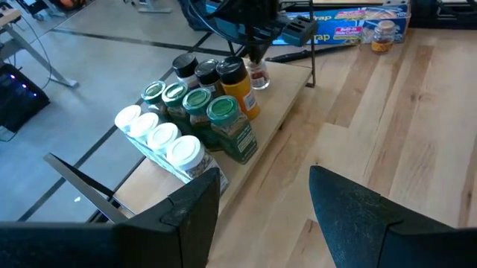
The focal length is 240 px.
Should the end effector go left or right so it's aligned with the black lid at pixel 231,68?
left
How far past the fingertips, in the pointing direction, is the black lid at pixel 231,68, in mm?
284
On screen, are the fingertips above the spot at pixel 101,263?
yes
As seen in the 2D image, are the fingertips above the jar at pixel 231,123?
no
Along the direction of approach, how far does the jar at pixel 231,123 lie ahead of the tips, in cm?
21.1
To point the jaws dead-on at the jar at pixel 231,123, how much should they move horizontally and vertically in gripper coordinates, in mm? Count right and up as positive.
-23, -40
